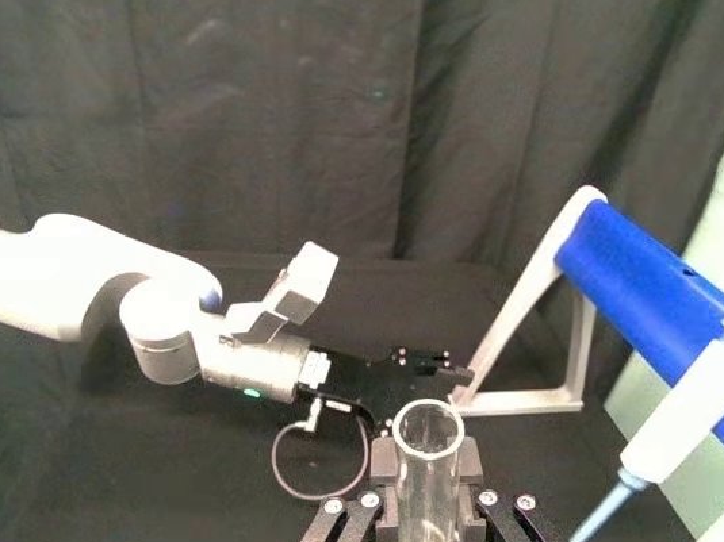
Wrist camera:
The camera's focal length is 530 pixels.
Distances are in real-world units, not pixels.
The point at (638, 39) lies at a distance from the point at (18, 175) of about 0.919 meters.
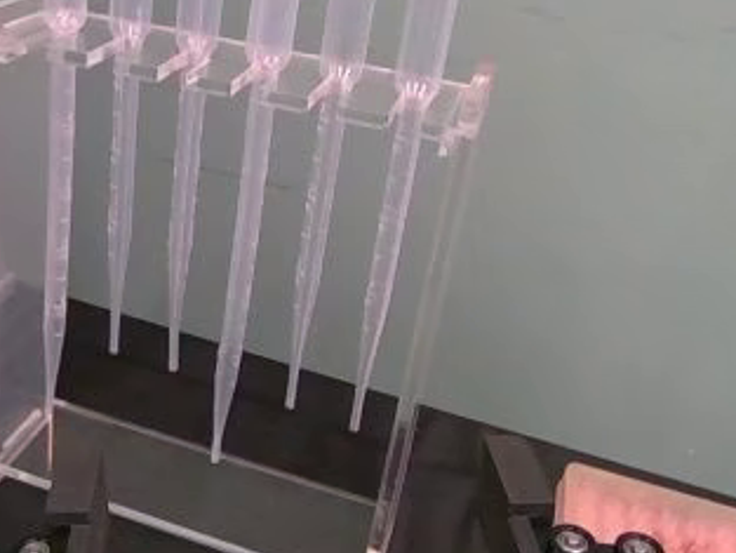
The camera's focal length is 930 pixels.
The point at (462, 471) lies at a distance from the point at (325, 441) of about 0.056 meters.
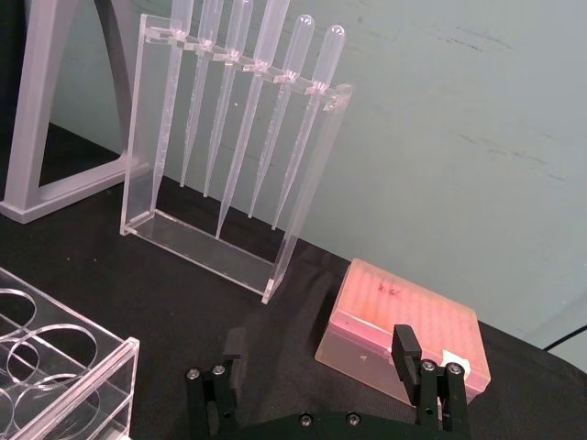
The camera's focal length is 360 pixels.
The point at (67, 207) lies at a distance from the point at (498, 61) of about 0.590 meters.
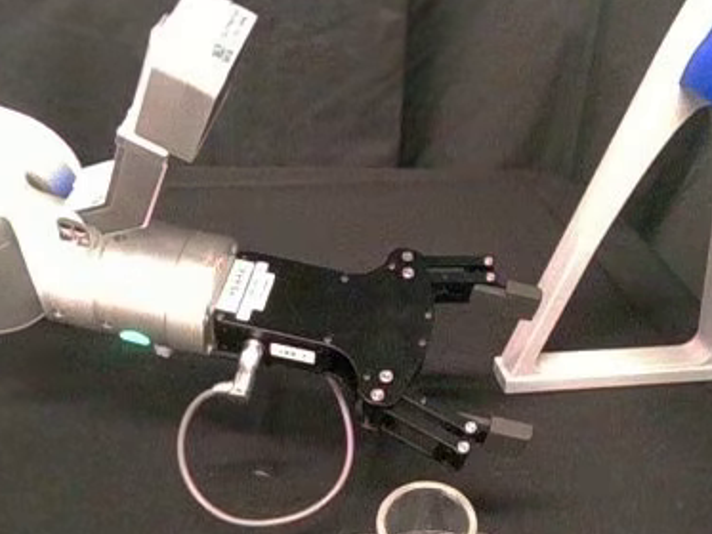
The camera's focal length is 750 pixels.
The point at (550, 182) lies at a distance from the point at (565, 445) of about 0.398 meters.
